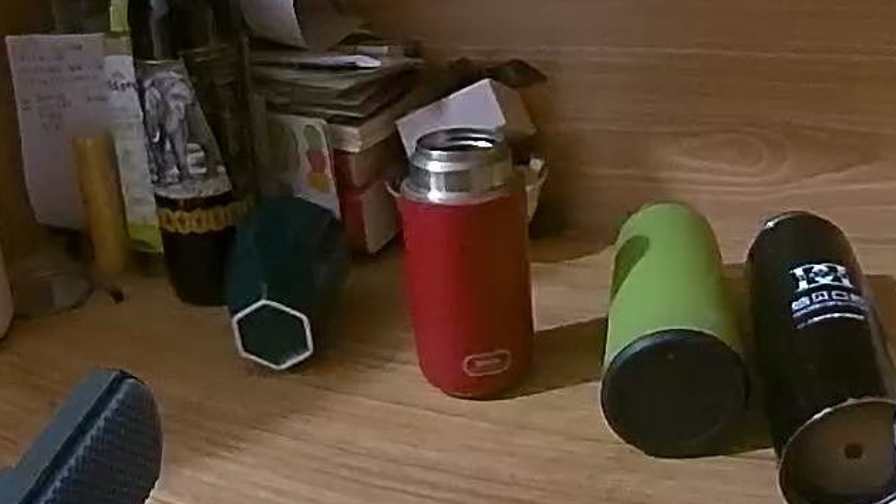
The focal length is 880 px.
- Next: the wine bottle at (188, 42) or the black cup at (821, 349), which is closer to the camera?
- The black cup
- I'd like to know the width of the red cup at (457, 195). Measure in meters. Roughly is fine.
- About 0.06 m
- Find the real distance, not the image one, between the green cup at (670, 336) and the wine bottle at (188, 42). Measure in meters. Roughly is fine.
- About 0.33 m
